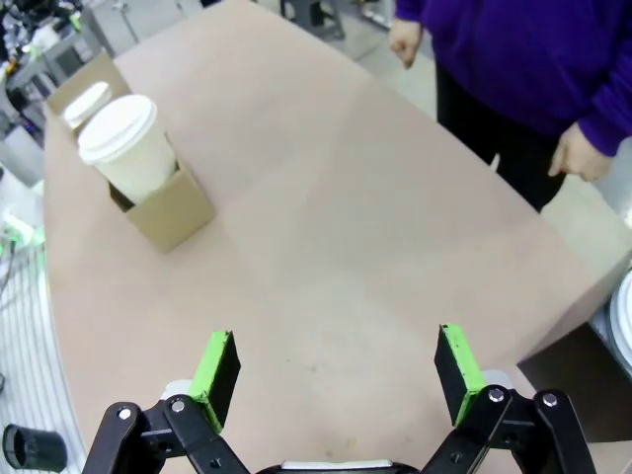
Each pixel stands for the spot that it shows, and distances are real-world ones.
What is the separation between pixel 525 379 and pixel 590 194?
4.900ft

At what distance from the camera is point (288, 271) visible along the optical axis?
0.386 meters

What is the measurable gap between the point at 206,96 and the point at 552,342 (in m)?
0.599

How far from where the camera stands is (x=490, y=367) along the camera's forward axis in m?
0.303

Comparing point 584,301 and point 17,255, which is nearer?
point 584,301

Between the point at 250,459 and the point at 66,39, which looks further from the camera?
the point at 66,39

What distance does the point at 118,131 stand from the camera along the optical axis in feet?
0.917

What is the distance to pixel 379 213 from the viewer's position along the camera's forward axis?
15.77 inches

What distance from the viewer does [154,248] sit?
17.01 inches

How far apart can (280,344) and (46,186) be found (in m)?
0.569

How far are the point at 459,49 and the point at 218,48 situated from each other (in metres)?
0.469

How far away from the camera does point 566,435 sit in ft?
0.223

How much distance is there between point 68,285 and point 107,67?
304 millimetres

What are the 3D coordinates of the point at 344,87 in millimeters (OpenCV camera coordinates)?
(43, -244, 515)

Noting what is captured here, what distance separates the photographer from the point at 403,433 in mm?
290

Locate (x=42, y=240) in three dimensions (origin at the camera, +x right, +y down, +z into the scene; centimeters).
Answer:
(-64.8, -1.5, 68.5)

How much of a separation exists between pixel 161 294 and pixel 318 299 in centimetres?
18.8

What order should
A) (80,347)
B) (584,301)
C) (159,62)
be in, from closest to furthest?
1. (584,301)
2. (80,347)
3. (159,62)

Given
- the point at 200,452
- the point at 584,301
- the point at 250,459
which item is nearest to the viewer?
the point at 200,452

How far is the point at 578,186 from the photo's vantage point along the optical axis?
1325 millimetres

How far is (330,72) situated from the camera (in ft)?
1.763

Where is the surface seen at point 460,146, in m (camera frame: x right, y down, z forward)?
(0.186, -0.129, 0.427)

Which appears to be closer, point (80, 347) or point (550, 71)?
point (550, 71)
